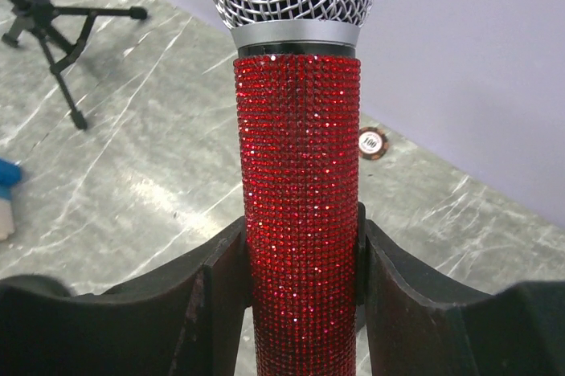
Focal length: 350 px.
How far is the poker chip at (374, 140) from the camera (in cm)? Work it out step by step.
Actual span ≈ 3.9 cm
Edges: (374, 127), (374, 159)
Apparent span = 159 - 127 = 32 px
Distance from the camera = focal length × actual span / apparent span = 350 × 3.9 / 32 = 42.7 cm
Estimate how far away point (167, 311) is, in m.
0.07
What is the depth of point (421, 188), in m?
0.38
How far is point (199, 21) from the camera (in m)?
0.46
